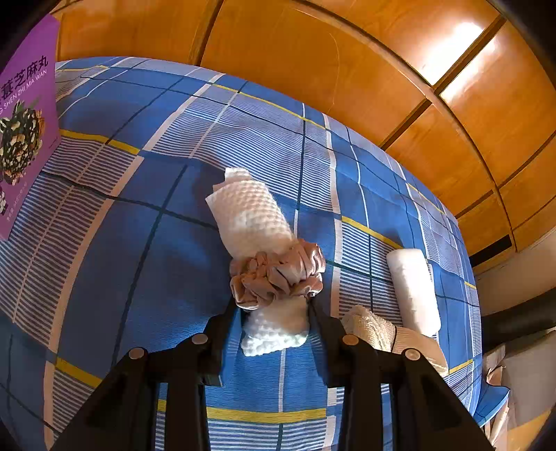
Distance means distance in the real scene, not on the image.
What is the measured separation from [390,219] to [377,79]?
24.2cm

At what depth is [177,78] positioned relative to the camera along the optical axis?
0.194 meters

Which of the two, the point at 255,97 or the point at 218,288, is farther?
the point at 255,97

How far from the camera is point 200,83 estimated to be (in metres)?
0.205

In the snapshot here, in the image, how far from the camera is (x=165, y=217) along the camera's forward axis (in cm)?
12.0

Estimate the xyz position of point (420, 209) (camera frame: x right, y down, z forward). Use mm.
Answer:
(249, -55, 294)

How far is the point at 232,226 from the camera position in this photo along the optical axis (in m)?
0.110

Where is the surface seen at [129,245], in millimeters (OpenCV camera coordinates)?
(-83, 2, 103)

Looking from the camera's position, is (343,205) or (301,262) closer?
(301,262)

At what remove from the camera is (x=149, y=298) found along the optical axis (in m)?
0.096

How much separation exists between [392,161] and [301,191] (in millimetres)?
268

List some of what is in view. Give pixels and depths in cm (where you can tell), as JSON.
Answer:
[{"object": "smooth white roll", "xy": [413, 284], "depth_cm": 17.0}, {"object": "tan scrunchie", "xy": [278, 273], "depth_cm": 9.7}, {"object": "beige rolled cloth", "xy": [375, 326], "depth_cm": 11.8}, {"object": "white waffle towel roll", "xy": [253, 222], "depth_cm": 10.8}, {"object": "purple box", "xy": [24, 138]}, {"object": "blue plaid bed", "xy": [138, 243], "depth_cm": 10.6}]

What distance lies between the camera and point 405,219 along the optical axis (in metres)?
0.248

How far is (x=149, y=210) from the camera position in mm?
117

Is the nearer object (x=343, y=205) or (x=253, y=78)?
(x=343, y=205)

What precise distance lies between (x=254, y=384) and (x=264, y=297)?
5.2cm

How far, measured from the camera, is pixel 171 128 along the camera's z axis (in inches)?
6.03

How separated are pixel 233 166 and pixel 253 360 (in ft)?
0.463
